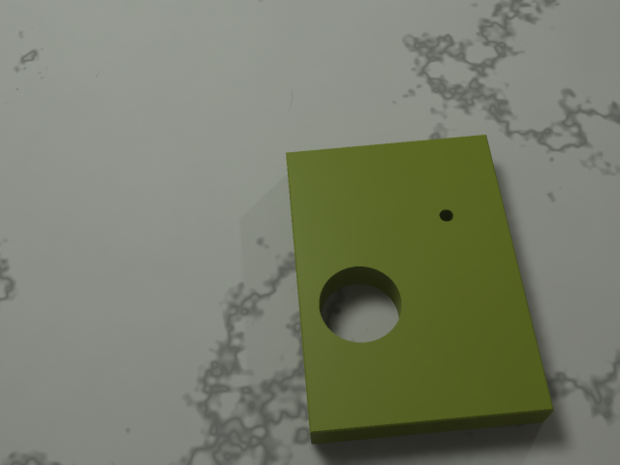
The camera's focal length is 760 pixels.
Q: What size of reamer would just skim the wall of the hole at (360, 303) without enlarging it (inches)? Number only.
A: 1.1
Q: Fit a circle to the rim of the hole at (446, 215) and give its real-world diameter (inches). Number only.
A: 0.2
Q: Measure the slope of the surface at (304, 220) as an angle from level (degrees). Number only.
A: 0
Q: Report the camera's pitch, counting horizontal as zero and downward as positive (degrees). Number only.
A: 61
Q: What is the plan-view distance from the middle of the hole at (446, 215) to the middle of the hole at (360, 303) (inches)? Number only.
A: 1.9
